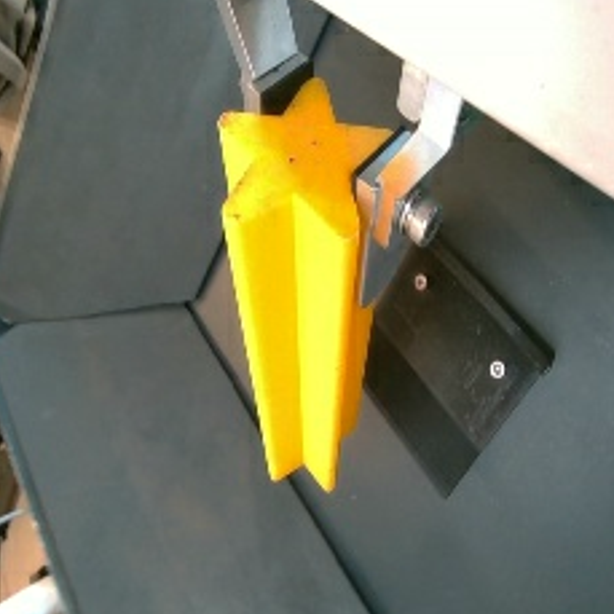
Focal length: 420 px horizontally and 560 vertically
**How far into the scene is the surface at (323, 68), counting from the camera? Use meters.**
0.396 meters.

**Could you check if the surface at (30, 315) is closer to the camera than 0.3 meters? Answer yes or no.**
No.

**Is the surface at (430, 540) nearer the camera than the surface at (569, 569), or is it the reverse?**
The surface at (569, 569).

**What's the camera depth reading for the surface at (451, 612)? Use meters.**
0.333 meters.

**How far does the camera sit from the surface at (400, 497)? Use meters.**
0.356 meters.

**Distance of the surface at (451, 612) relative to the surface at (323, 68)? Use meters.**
0.374 meters.

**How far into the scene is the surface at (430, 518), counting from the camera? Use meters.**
0.343 meters.

